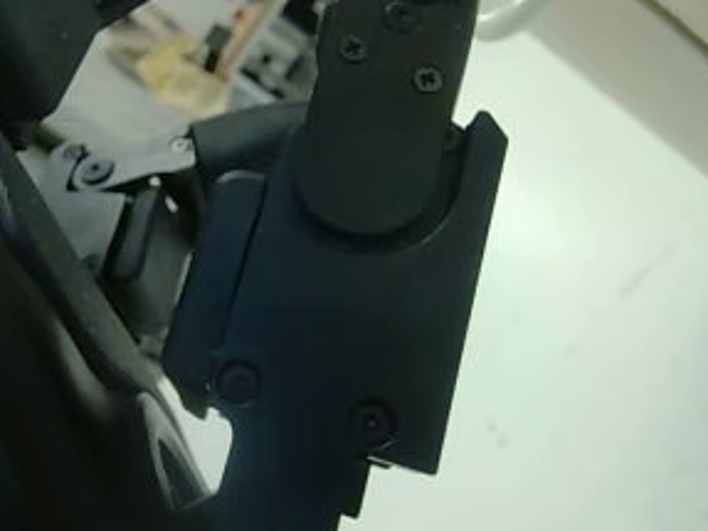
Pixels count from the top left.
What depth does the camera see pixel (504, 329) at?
33.4 centimeters or so.
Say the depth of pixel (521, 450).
It's roughly 28.0 centimeters from the lens.
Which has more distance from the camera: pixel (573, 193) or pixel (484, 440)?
Pixel (573, 193) is further away.
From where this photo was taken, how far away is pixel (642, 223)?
Roughly 30.1 centimeters.
